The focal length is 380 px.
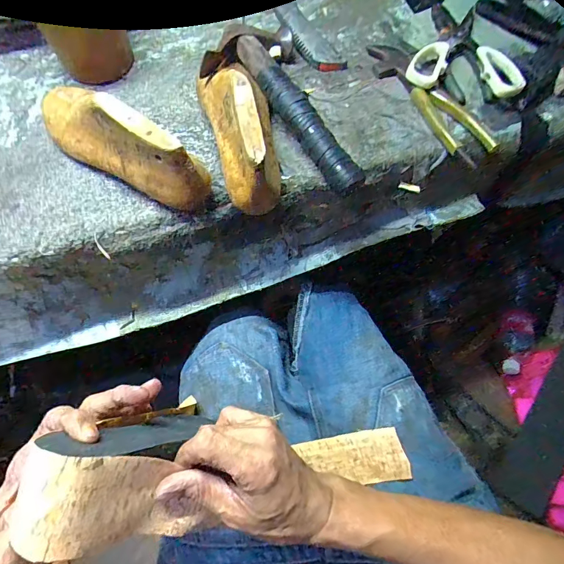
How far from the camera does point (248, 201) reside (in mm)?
363

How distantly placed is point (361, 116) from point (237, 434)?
1.215 feet

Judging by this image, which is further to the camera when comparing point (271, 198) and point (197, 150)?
point (197, 150)

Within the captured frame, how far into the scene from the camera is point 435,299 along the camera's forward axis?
1006 millimetres

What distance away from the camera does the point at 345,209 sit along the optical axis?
1.524ft

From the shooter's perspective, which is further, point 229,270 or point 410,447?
point 229,270

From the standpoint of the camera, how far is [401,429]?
42.5 cm

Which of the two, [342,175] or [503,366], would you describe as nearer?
[342,175]

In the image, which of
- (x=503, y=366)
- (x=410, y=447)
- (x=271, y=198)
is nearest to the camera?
(x=271, y=198)

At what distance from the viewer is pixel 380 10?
0.506 meters

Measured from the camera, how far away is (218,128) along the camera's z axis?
1.286 feet

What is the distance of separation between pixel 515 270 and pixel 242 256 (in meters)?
0.702

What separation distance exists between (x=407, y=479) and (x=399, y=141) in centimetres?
36.6

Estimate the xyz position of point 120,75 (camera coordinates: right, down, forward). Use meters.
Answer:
(-0.197, -0.252, 0.467)

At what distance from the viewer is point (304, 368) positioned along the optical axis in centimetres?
50.8

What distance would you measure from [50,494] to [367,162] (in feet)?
1.320

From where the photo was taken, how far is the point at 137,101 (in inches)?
17.89

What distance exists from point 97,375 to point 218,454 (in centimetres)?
83.4

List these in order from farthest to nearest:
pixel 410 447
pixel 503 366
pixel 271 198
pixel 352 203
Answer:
pixel 503 366, pixel 352 203, pixel 410 447, pixel 271 198

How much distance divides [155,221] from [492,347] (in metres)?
0.828

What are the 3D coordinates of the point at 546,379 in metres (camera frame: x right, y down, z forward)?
(0.638, 0.234, 0.923)

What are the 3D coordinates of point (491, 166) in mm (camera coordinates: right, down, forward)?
(261, -144, 476)

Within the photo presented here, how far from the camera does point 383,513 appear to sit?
1.009ft
